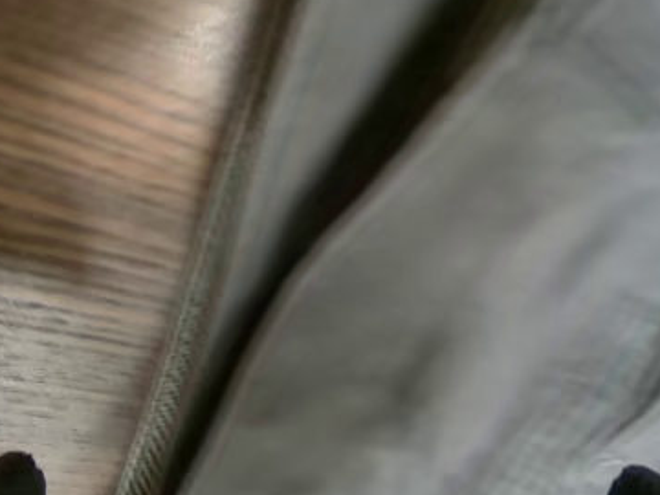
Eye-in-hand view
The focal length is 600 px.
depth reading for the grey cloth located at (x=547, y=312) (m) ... 0.155
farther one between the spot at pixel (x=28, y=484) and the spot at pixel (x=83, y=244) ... spot at pixel (x=83, y=244)
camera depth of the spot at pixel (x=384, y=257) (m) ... 0.134
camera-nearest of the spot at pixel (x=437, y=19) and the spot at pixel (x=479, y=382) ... spot at pixel (x=437, y=19)
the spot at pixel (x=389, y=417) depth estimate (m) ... 0.155
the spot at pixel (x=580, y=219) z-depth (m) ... 0.145
